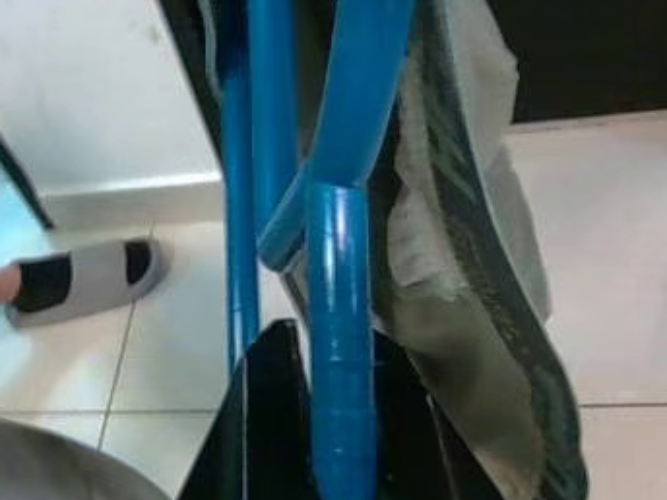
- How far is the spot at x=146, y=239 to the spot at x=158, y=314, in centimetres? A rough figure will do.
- Somewhere around 13 centimetres.
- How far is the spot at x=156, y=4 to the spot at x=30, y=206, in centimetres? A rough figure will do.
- Somewhere around 47 centimetres.
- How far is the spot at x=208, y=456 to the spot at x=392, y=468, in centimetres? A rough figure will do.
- Somewhere around 2 centimetres.
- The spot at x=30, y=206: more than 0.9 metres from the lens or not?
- yes
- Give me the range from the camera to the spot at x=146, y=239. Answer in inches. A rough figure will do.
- It's roughly 46 inches from the lens.
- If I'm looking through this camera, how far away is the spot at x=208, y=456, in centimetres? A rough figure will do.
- I'd say 8 centimetres.
